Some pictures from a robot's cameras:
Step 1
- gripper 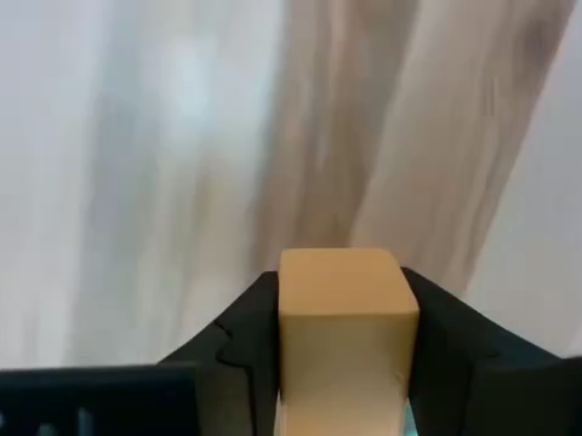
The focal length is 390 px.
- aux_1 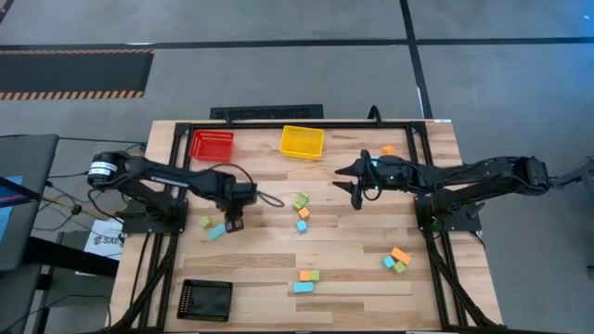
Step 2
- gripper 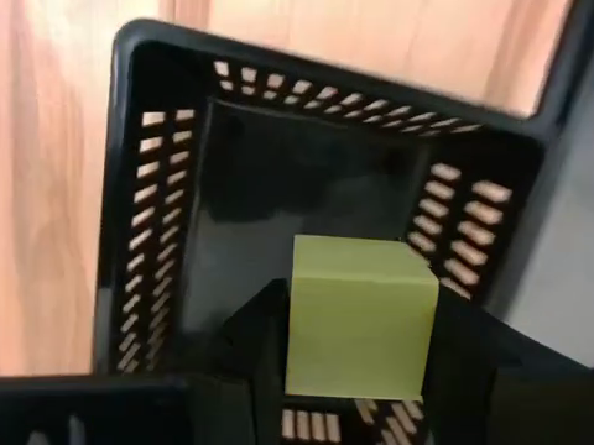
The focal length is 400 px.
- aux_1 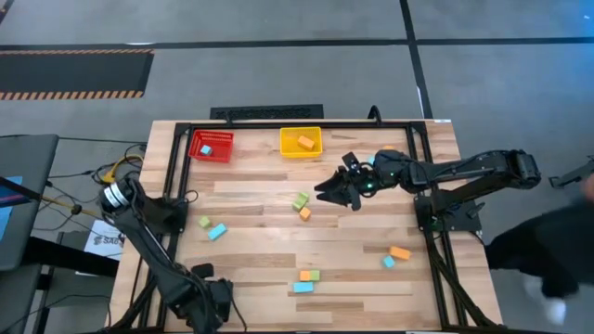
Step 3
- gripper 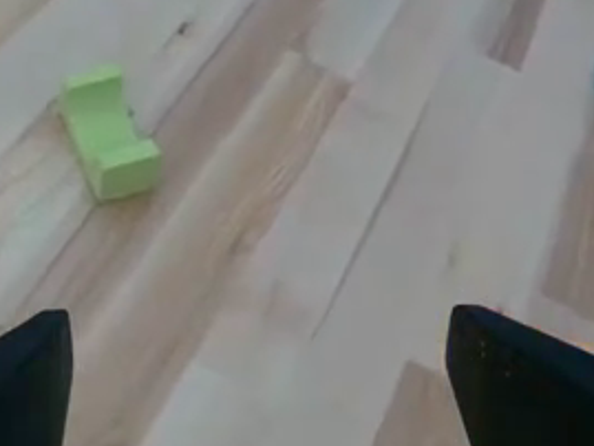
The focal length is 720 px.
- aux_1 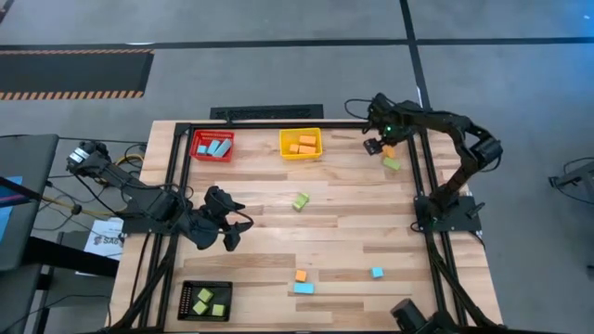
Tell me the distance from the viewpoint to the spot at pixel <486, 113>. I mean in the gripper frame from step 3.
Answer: 454 millimetres, roughly.
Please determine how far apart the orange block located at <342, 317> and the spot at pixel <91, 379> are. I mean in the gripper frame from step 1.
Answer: They're about 50 millimetres apart.
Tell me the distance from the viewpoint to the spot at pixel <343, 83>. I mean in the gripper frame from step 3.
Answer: I'd estimate 432 millimetres.
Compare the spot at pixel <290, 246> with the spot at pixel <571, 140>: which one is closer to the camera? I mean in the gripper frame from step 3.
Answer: The spot at pixel <290, 246>, I think.
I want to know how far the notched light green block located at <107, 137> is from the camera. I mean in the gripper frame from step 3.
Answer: It's roughly 344 millimetres from the lens.
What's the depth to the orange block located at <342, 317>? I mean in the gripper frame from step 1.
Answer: About 76 millimetres from the camera.
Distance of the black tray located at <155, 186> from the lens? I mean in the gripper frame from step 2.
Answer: About 122 millimetres.
